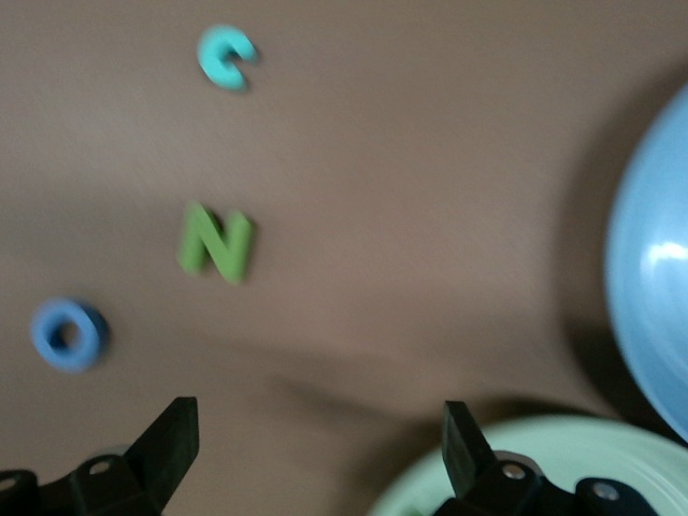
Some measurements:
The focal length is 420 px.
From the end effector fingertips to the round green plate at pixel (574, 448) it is 11.8 centimetres.
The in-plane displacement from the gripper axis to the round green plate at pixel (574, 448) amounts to 11.3 centimetres to the right and 2.4 centimetres down.
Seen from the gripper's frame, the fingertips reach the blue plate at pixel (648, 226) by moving 14.3 centimetres to the right, 7.6 centimetres up and 2.4 centimetres forward.
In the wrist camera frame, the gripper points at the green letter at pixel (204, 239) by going up.
